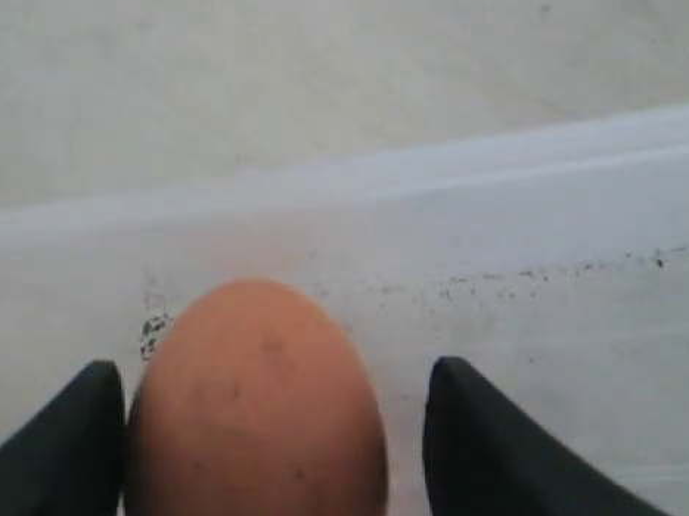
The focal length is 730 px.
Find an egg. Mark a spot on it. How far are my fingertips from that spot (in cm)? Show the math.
Where the fingertips would meet: at (276, 410), depth ≈ 12.0 cm
Egg: at (257, 476), depth ≈ 9.4 cm
Forward = object depth − fingertip depth = 9.4 − 12.0 = -2.6 cm
Right of the fingertips ≈ -0.2 cm
Down from the fingertips ≈ 0.2 cm
Distance = √(forward² + right² + down²) = √((-2.6)² + (-0.2)² + 0.2²) = 2.6 cm
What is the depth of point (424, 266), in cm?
15.0
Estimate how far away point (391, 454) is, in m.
0.141
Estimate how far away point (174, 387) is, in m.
0.102
